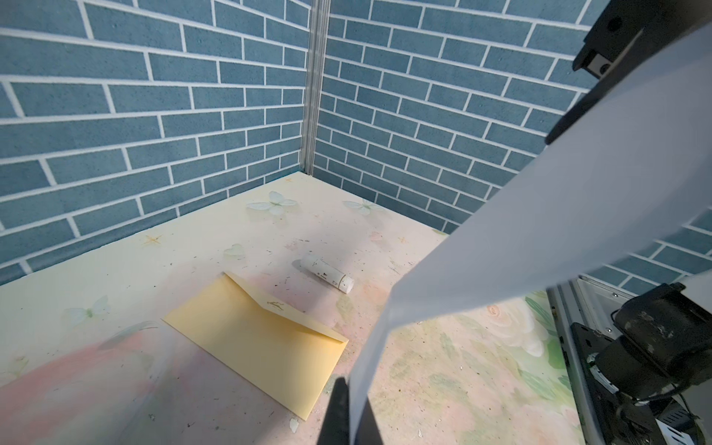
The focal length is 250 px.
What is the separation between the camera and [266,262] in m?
0.44

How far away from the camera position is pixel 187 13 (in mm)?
399

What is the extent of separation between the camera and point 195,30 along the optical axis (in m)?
0.42

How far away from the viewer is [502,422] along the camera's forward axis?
0.30 metres

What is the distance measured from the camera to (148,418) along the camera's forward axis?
243 millimetres

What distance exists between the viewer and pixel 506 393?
33.4cm

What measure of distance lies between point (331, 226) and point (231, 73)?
353 millimetres

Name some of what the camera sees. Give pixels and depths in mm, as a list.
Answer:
- long yellow-tan paper envelope (262, 339): 328 mm
- small white glue stick tube (328, 274): 420 mm

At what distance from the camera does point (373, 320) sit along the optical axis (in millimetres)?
387

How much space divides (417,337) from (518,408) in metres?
0.14

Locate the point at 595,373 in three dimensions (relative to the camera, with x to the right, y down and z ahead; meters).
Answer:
(0.371, 0.180, 0.370)

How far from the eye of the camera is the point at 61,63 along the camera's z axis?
30.9 cm

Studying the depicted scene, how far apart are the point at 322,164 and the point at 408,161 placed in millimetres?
287

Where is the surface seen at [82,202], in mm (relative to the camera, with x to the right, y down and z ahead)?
(-400, -60, 378)

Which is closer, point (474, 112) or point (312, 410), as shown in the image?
point (312, 410)

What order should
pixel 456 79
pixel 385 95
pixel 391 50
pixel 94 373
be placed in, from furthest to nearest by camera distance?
1. pixel 385 95
2. pixel 391 50
3. pixel 456 79
4. pixel 94 373

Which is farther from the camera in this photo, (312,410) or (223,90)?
(223,90)

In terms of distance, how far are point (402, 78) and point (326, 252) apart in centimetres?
44.7
